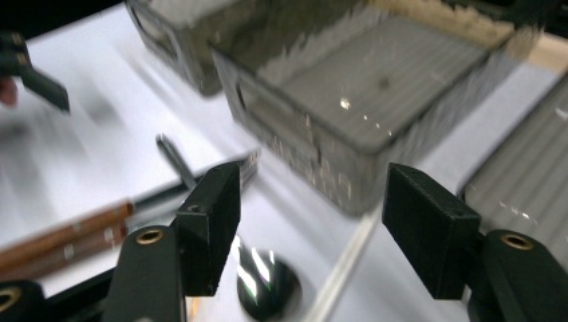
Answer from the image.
**Depth of the spot at (310,187) from the viewer? No need to be exact.**
9 inches.

**I want the one farther from the camera, the spot at (227,43) or the spot at (387,152).**
The spot at (227,43).

**So how far away from us is the spot at (252,251) in this picture? No need to be exact.**
8 inches.

**Determine the distance from the spot at (462,48) to the spot at (220,52). No need to be exact.**
10 inches.

**Which lies at a shorter distance from the camera: the spot at (462,48) or the spot at (220,52)?**
The spot at (220,52).

**What is the true 3D distance from the spot at (227,43) to the spot at (252,251)? No need to be exact.**
6 inches.

**please estimate depth for the spot at (302,172)
No need to be exact.**
9 inches.

